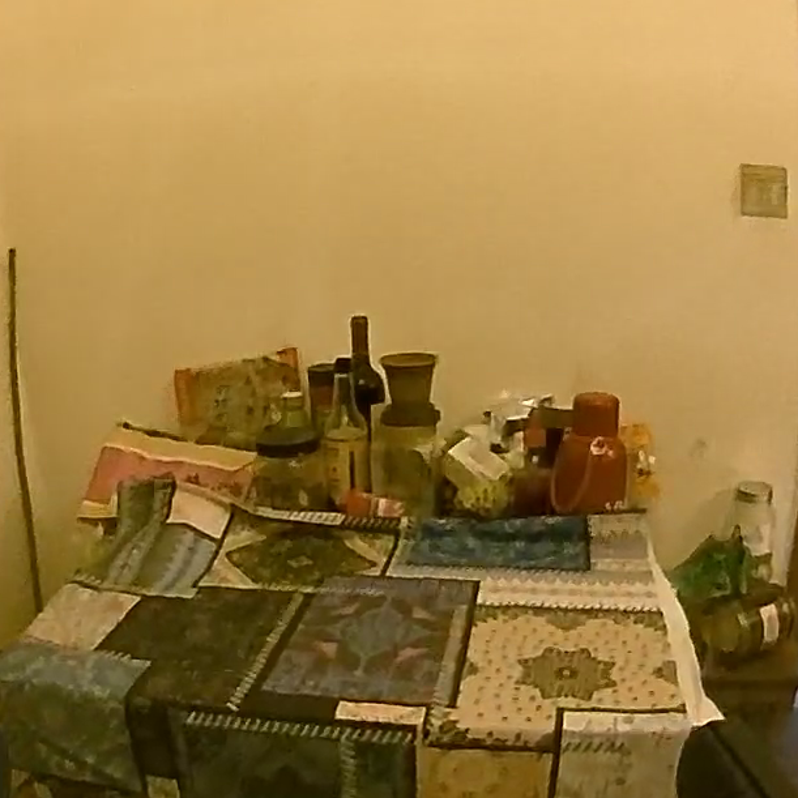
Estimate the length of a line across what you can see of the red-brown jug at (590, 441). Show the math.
True size: about 15.4 cm
Edges: (590, 392), (590, 513)
Size in pixels = 513 - 392 = 121 px
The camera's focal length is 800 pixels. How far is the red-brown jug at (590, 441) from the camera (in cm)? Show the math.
Depth = focal length * true size / size in pixels = 800 * 15.4 / 121 = 101.8 cm
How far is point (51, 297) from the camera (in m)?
1.418
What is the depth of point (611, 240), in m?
1.174
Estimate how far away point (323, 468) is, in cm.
113.1
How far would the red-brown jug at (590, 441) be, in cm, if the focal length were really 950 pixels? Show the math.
Depth = focal length * true size / size in pixels = 950 * 15.4 / 121 = 120.9 cm
